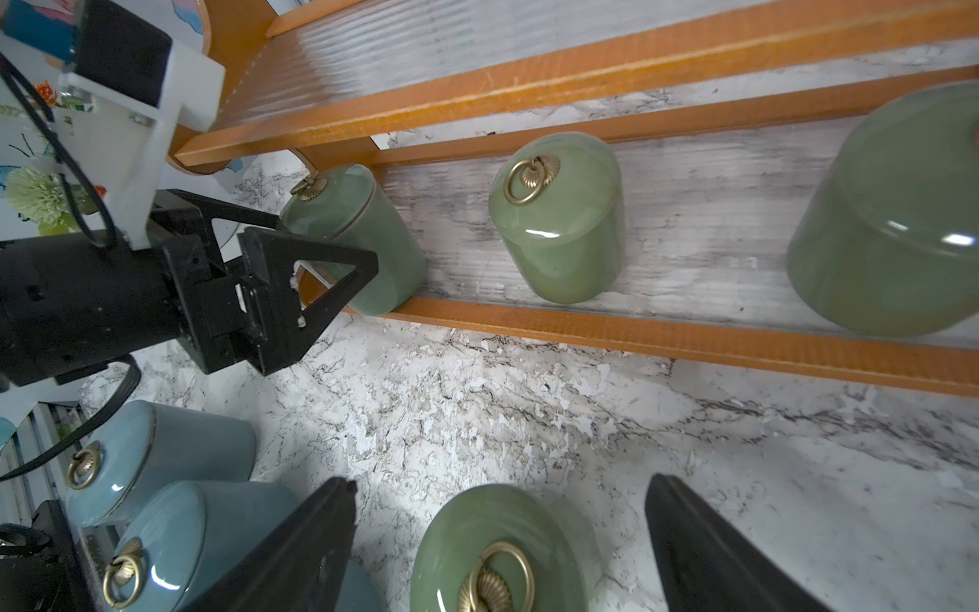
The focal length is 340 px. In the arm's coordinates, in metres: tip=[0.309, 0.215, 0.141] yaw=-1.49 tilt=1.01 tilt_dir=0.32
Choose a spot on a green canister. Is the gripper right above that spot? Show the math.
Green canister: pixel (498, 551)
Spot straight below the gripper: (570, 505)
Gap right in the image ≈ -0.010 m
Gap up in the image ≈ -0.014 m
Image right, in the arm's axes = (cos(yaw), sin(yaw)) = (cos(-1.49), sin(-1.49)) = (0.081, -0.997)
Image up, in the arm's axes = (-sin(yaw), cos(yaw)) = (0.997, 0.081)
Move = gap right × image right + gap up × image up = -0.010 × (0.081, -0.997) + (-0.014) × (0.997, 0.081) = (-0.015, 0.009) m
Goal = tip + move = (0.309, 0.215) + (-0.015, 0.009) = (0.294, 0.224) m
Distance to move = √((-0.015)² + 0.009²) = 0.017 m
Lined up (within 0.02 m)? 0.017 < 0.02, so yes
